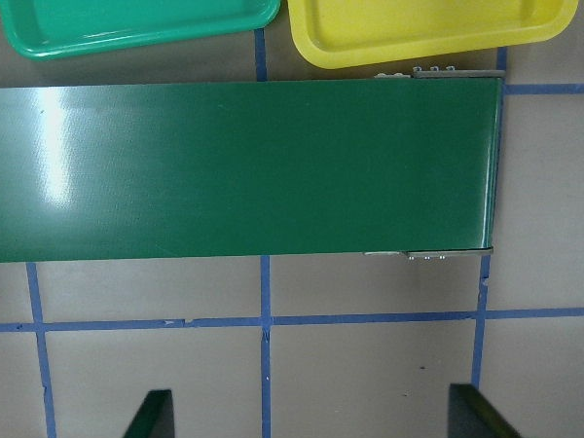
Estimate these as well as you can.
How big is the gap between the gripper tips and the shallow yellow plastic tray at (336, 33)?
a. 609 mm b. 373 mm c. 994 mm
b
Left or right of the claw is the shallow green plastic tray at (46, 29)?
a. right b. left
b
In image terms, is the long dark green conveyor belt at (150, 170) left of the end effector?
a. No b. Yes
b
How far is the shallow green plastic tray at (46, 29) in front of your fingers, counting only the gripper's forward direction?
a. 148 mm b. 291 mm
b
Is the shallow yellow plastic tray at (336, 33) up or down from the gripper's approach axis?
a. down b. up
b
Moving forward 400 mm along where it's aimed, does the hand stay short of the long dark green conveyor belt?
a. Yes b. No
b
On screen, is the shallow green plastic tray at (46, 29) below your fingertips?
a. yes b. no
b
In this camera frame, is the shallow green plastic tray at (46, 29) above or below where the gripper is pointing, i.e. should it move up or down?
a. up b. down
a
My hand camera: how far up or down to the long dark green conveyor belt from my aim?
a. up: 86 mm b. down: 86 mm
a
